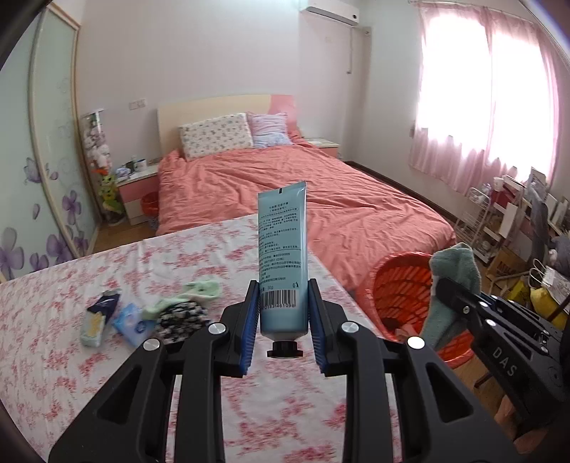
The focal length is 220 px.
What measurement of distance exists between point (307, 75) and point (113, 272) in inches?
109.60

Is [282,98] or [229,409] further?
[282,98]

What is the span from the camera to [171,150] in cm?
182.9

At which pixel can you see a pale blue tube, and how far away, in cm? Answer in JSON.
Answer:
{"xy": [282, 260], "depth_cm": 11.7}

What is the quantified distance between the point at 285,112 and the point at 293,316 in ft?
8.322

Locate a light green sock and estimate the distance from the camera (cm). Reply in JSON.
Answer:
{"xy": [194, 294], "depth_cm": 28.6}

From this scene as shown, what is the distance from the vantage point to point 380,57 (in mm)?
2048

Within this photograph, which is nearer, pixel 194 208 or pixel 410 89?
pixel 194 208

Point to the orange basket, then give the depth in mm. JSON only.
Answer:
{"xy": [399, 281], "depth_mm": 464}

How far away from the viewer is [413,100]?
1.971 metres

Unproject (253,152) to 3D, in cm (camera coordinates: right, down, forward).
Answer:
(-27.7, -73.5, 191.6)

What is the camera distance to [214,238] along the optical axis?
0.454m

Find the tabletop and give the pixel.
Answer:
(53, 356)

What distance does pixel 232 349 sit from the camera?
7.2 cm

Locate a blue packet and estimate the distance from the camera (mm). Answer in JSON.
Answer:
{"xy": [132, 321], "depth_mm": 247}

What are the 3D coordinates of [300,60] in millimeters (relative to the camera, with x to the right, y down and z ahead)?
(200, -2048, 2021)

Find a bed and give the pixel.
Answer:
(285, 185)

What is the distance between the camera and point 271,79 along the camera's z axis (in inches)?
79.61

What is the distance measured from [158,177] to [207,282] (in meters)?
1.732

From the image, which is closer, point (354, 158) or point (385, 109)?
point (385, 109)

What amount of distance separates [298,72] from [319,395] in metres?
2.833

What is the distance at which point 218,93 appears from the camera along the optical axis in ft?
6.095

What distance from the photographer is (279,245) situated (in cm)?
12.4
